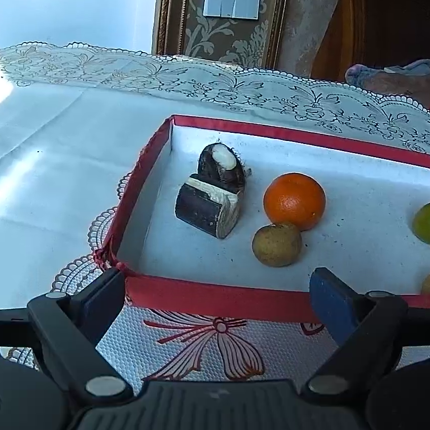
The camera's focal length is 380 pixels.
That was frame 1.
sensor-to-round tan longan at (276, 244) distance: 22.3 centimeters
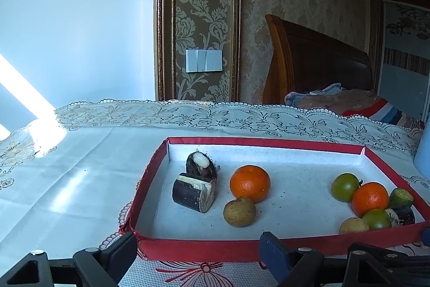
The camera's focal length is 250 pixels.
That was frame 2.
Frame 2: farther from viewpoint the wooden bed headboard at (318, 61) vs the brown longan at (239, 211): The wooden bed headboard
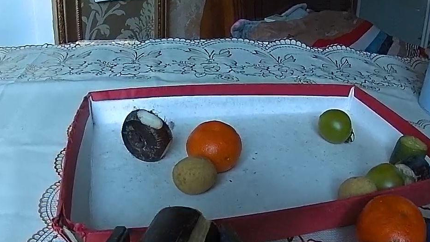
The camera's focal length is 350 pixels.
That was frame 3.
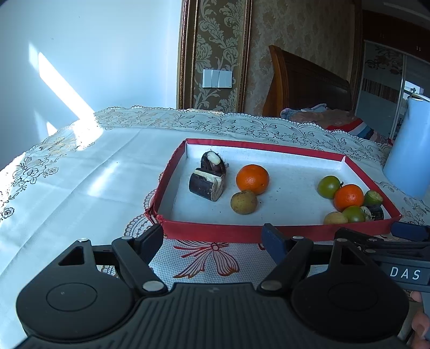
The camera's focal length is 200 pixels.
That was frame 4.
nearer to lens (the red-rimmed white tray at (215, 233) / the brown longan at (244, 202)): The red-rimmed white tray
